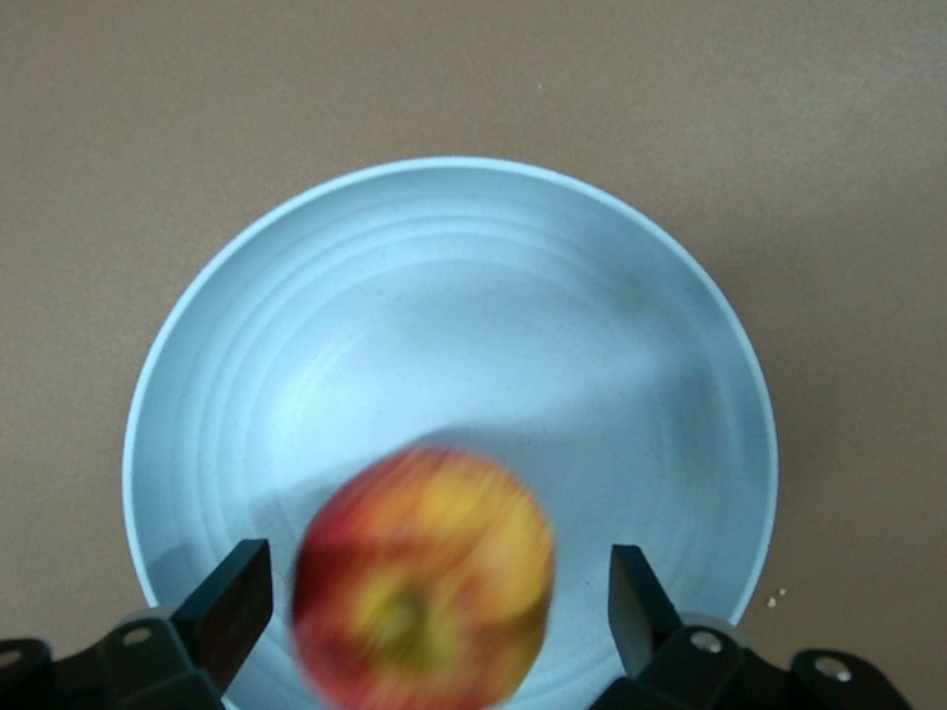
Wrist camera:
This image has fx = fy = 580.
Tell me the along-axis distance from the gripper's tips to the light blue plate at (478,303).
3.3 cm
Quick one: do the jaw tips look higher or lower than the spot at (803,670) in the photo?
higher
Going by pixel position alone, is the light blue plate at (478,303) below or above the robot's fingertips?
above
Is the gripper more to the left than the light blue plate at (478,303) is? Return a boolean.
true
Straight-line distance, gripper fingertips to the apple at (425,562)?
2.7 cm
